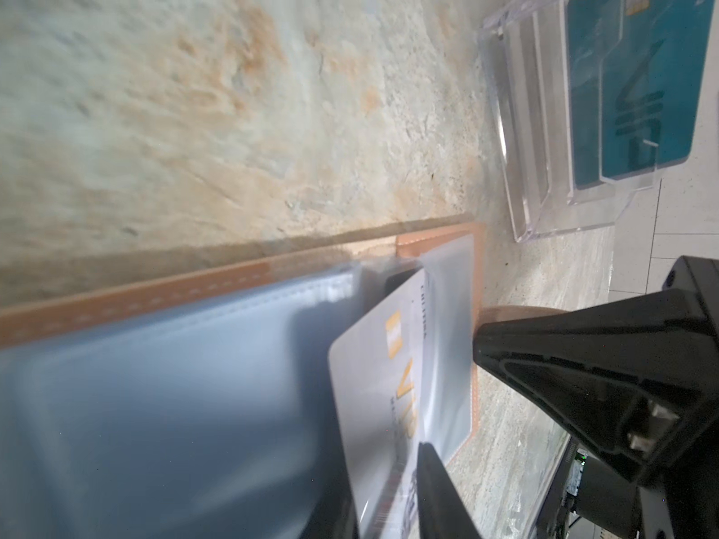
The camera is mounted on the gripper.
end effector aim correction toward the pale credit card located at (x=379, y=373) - 0.4 cm to the left, then 2.6 cm up
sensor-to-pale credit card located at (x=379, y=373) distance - 8.8 cm
